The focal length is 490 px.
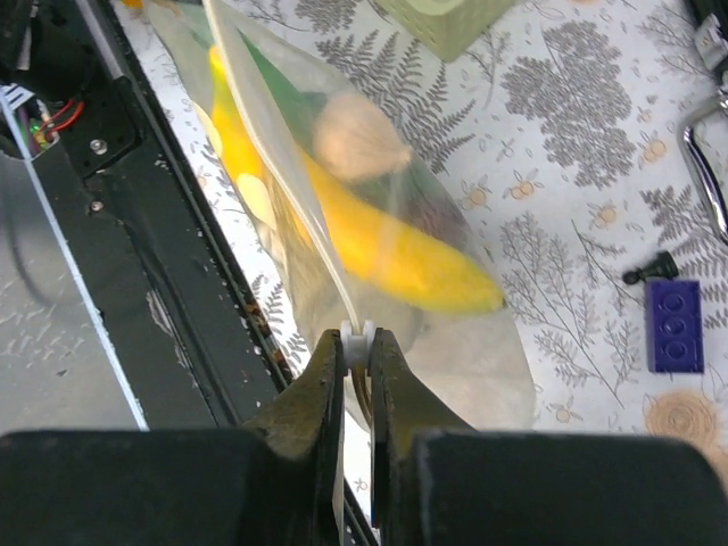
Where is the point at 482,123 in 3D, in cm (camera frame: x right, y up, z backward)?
(9.3, 11.7, -38.6)

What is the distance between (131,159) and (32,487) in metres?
0.471

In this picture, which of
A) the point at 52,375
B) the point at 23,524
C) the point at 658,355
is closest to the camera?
the point at 23,524

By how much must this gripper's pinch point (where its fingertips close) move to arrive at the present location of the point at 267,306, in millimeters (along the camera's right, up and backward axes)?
(-78, -8, -259)

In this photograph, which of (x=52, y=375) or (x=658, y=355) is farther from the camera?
(x=52, y=375)

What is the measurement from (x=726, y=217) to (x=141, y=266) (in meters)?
0.456

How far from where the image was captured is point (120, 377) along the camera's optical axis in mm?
427

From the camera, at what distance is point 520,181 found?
0.376 metres

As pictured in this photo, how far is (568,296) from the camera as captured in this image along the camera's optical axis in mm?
361

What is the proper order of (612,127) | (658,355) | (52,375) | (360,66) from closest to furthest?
(658,355) < (612,127) < (360,66) < (52,375)

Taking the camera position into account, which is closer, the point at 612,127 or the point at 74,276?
the point at 612,127

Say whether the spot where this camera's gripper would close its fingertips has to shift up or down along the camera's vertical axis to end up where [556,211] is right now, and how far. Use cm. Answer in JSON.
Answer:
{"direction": "up", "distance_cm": 6.6}

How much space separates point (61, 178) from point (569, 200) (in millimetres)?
448

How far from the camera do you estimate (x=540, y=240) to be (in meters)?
0.368

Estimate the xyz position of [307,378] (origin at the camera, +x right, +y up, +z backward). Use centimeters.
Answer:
(-1.2, -2.2, -10.4)

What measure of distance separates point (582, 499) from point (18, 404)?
0.543 meters

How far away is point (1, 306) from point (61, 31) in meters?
0.258

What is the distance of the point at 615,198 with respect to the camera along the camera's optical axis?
360mm

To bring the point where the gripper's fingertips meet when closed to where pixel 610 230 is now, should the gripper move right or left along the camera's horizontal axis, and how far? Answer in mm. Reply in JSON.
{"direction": "right", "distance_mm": 182}

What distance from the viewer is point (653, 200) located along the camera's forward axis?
0.355 metres

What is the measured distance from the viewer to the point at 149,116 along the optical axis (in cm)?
44.9

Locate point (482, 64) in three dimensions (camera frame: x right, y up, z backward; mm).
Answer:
(94, 165, -390)

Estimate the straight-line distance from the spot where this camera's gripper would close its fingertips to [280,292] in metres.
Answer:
0.266

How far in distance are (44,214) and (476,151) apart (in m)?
0.399

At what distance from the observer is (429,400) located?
0.091 m

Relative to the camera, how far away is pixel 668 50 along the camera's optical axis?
1.190 feet

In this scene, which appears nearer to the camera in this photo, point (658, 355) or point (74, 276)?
point (658, 355)
